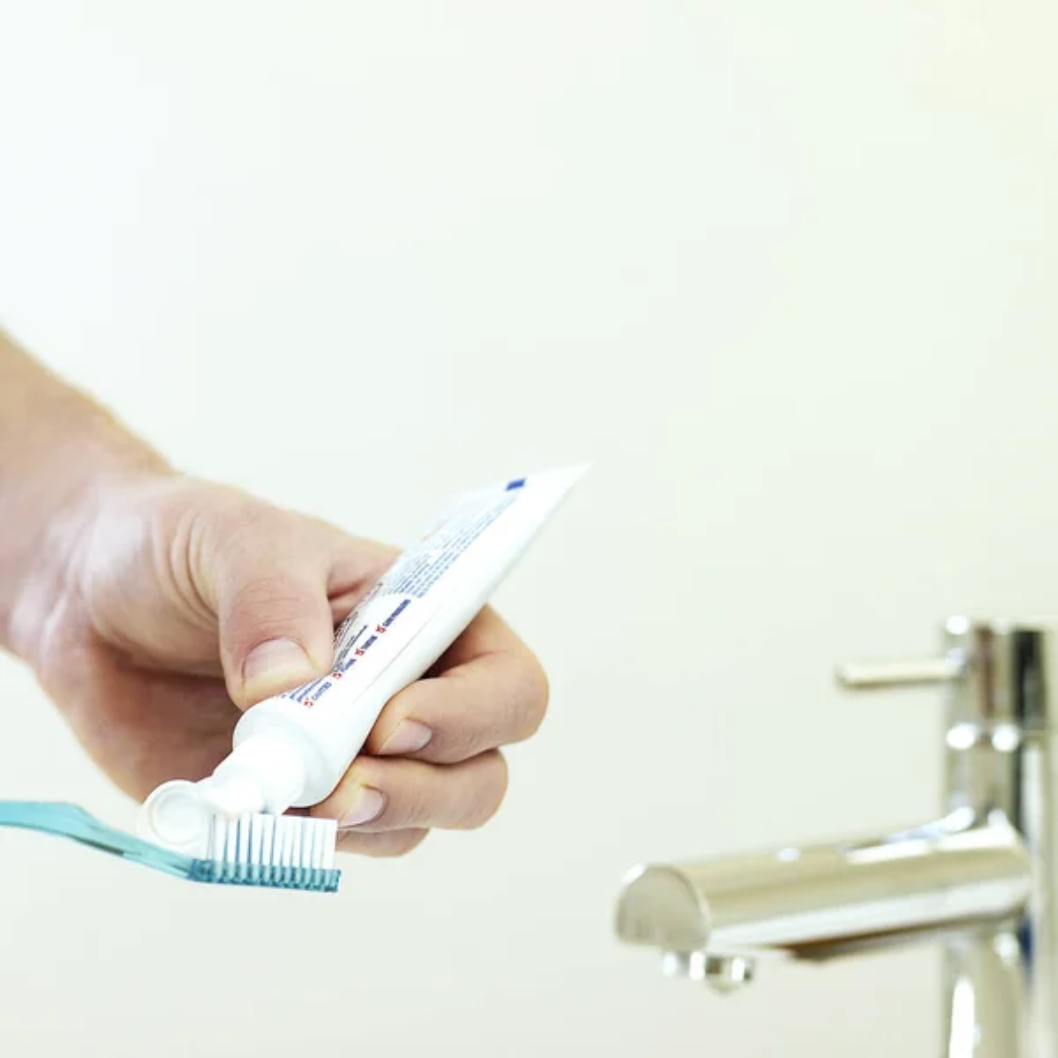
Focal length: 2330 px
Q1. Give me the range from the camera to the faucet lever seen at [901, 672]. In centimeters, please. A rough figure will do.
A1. 66

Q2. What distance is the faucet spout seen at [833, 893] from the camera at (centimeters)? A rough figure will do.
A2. 60

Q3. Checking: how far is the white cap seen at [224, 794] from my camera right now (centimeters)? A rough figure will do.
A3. 54

